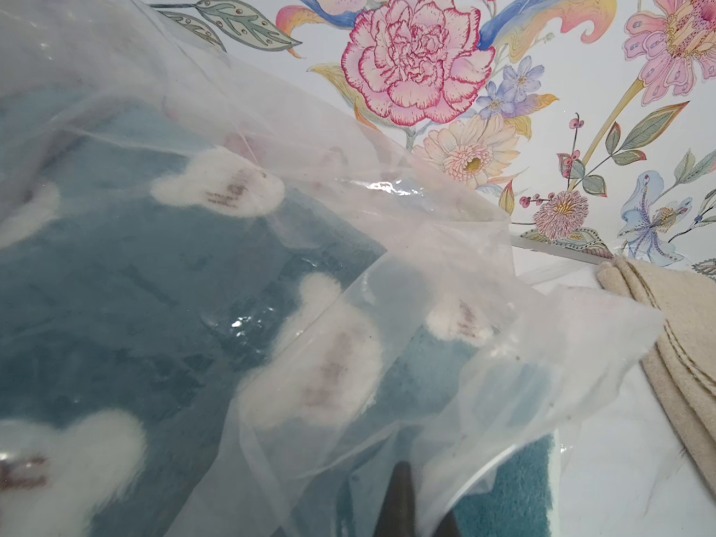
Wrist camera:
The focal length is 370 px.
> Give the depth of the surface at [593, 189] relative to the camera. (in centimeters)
Close to 49.3 cm.
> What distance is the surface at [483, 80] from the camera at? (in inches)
I'd say 15.7 in.
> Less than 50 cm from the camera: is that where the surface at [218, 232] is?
yes
